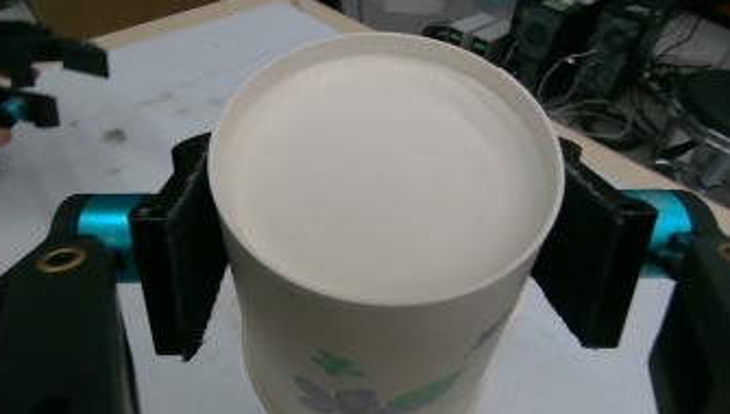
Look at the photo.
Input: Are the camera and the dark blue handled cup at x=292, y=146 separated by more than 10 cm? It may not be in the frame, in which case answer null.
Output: null
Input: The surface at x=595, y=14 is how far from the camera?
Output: 157.6 cm
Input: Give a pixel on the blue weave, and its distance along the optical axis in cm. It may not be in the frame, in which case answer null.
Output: null
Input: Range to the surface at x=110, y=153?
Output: 43.9 cm
